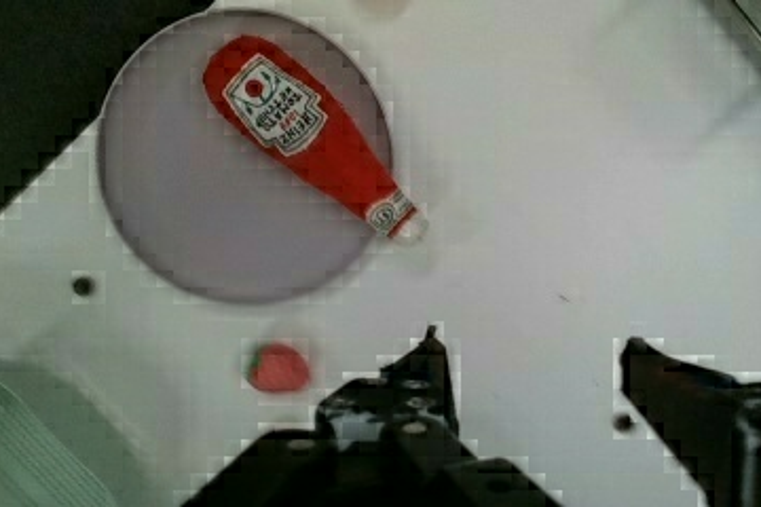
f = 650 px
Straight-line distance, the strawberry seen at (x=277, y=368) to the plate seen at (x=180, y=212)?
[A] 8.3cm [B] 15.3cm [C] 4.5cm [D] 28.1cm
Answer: [B] 15.3cm
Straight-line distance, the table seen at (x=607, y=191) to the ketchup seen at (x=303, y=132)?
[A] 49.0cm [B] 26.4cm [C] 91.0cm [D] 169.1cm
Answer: [B] 26.4cm
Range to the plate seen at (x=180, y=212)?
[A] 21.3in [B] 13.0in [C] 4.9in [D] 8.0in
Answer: [A] 21.3in
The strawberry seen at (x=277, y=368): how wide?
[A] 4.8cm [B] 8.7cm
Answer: [A] 4.8cm
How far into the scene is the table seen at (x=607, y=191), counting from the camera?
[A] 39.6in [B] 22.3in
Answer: [B] 22.3in
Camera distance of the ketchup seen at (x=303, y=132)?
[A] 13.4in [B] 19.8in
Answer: [B] 19.8in
